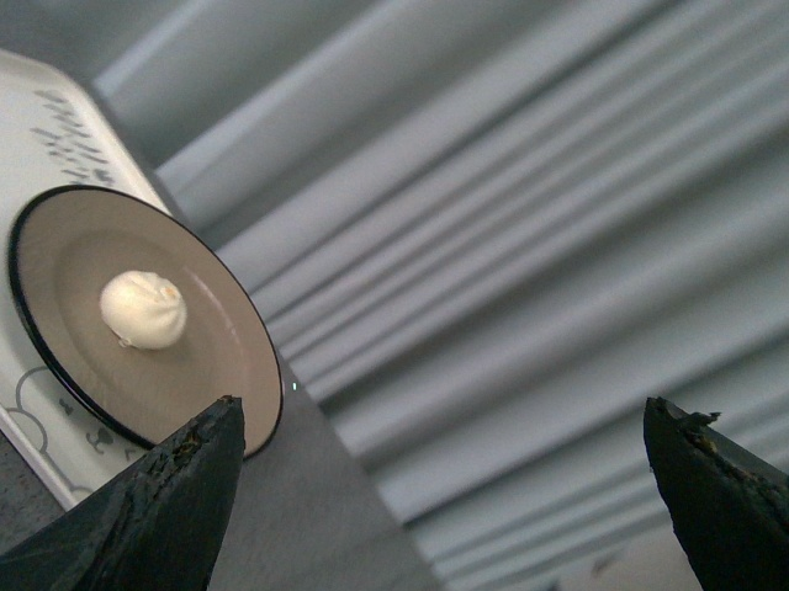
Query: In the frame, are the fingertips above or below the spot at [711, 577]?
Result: The fingertips appear above the spot at [711, 577] in the frame.
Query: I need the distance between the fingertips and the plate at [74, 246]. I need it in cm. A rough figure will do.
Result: I estimate 31 centimeters.
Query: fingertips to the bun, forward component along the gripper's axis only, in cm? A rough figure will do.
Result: Close to 20 centimeters.
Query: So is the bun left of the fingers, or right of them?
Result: Left for the bun.
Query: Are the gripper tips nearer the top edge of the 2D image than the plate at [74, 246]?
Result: No.
